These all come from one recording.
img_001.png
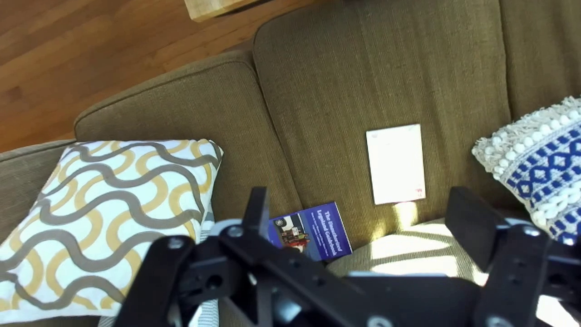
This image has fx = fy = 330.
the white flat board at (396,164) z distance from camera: 81 cm
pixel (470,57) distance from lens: 73 cm
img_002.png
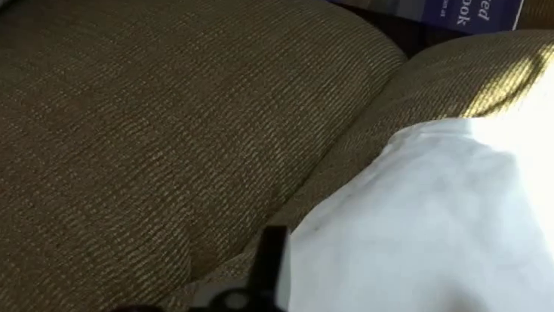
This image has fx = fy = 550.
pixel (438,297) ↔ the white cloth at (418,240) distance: 3 cm
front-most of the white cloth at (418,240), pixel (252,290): Pixel (252,290)
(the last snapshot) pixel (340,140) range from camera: 41 cm
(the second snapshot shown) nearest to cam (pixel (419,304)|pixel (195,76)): Pixel (419,304)
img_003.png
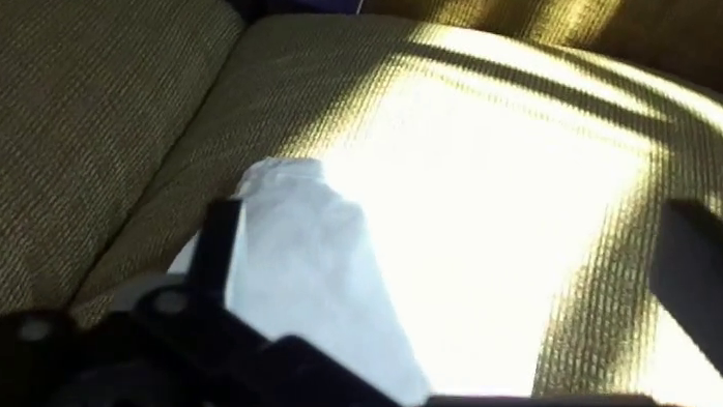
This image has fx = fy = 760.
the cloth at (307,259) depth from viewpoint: 37 cm
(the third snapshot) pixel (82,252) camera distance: 45 cm
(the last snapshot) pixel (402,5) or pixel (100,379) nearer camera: Pixel (100,379)
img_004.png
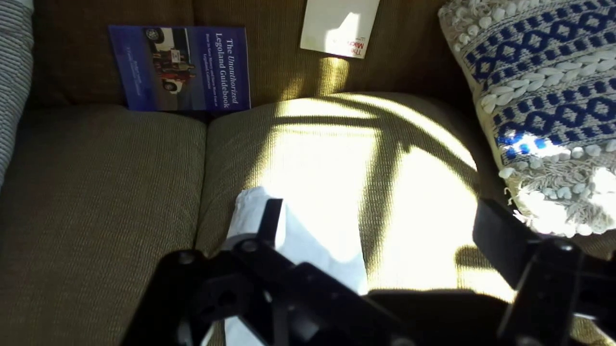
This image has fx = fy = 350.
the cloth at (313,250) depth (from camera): 47 cm
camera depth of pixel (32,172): 52 cm
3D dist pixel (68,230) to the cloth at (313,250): 33 cm
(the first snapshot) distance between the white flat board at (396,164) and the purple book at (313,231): 28 cm
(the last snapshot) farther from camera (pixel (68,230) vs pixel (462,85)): Pixel (462,85)
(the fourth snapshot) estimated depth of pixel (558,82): 52 cm
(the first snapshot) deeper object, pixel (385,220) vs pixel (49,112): Pixel (49,112)
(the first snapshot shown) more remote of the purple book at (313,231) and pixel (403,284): The purple book at (313,231)
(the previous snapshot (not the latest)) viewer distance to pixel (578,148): 46 cm
